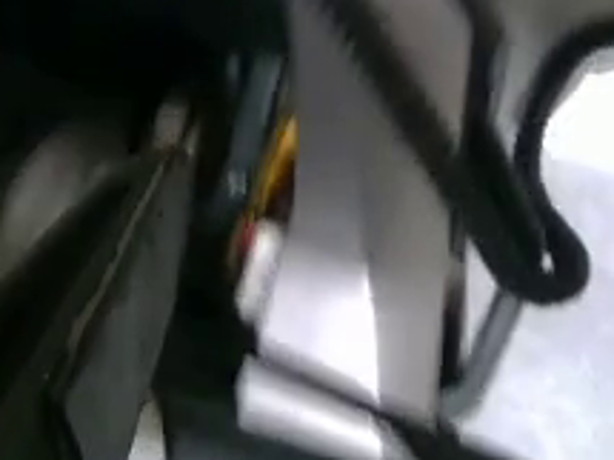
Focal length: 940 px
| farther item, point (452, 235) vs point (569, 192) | point (569, 192) |
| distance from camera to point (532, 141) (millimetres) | 737 |
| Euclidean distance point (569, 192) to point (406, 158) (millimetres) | 316 |
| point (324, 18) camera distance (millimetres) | 456 |
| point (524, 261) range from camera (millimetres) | 510 |
